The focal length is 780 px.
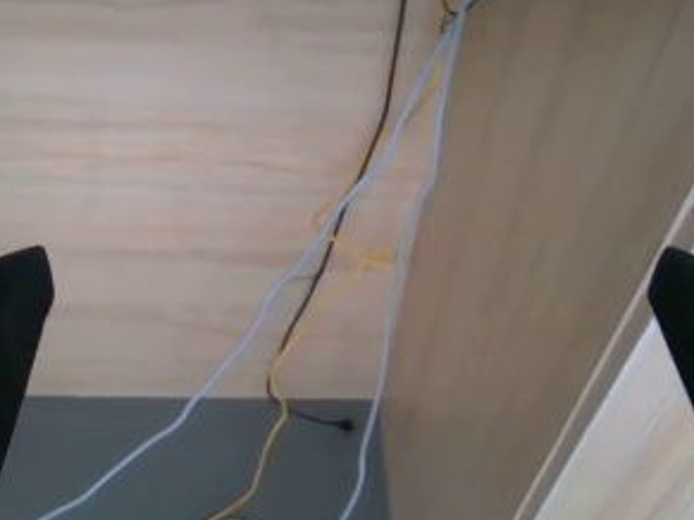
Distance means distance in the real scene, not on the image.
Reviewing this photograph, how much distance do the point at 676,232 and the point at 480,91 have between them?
0.385m

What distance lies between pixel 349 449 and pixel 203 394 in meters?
0.247

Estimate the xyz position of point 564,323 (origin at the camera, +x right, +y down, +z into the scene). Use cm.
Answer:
(15.0, 4.6, 55.9)

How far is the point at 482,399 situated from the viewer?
29.02 inches

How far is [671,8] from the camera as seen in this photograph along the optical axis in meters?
0.445

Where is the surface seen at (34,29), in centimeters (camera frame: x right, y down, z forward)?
(-32.8, -24.0, 83.3)

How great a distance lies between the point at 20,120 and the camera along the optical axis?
904 mm

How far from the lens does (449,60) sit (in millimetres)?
827

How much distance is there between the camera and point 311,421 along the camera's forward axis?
1230 mm

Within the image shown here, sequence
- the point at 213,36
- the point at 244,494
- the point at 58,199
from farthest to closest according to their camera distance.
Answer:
the point at 244,494 → the point at 58,199 → the point at 213,36

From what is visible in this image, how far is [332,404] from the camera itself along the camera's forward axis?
125.4cm

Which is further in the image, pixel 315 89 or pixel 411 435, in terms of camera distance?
pixel 411 435

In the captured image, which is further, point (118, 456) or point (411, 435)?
point (118, 456)

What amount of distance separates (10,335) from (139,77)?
819 millimetres

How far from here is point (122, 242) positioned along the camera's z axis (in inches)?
40.56

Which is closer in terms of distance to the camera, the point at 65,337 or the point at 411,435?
the point at 411,435

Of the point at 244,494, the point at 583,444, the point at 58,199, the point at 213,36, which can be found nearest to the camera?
the point at 583,444

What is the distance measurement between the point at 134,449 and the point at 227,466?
0.144 metres

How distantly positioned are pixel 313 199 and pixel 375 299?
0.195m

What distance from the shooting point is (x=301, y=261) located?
1.069 metres

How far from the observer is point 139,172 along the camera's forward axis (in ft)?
3.155

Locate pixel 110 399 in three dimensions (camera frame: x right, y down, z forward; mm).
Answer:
(-373, 224, 1232)

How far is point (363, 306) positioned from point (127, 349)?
0.361 m
